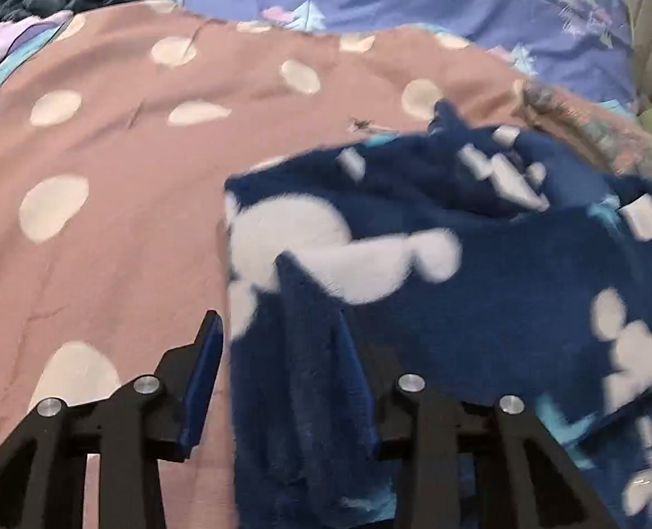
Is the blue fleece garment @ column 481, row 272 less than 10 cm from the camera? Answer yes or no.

no

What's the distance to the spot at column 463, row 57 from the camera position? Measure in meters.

0.490 m

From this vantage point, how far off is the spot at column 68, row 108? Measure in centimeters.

29.1 cm

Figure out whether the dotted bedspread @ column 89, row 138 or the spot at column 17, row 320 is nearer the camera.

the spot at column 17, row 320

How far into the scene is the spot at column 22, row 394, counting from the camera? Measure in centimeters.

13.1 cm

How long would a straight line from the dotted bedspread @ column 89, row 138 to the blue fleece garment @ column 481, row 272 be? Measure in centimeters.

35.6 cm

